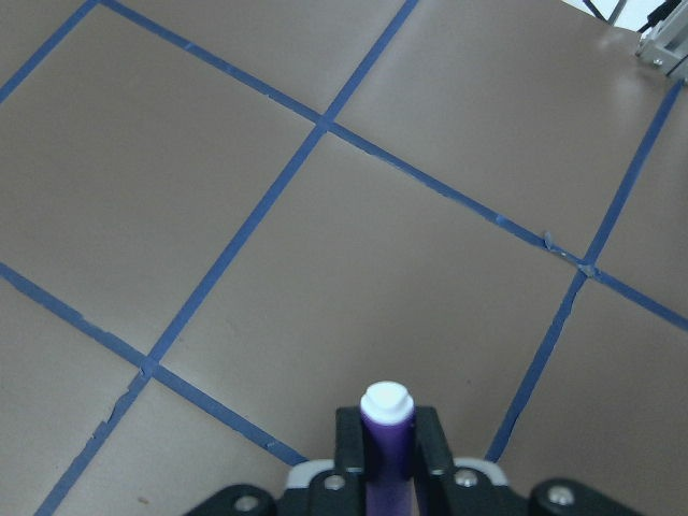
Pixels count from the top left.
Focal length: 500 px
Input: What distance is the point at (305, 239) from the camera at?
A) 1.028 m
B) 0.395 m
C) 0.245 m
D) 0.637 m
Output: B)
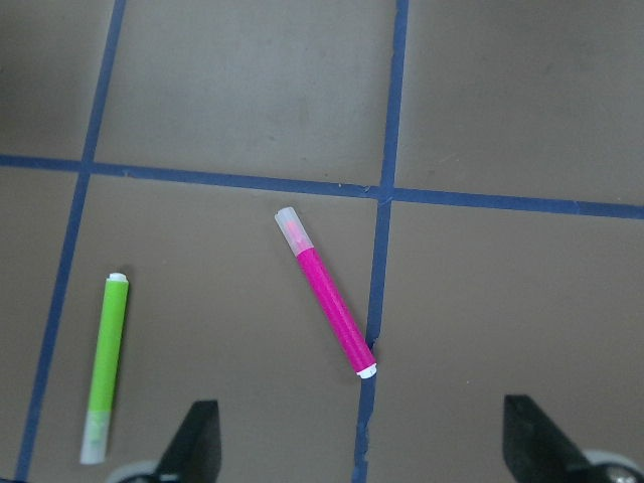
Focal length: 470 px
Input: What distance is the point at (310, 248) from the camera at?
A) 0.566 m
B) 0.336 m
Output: B)
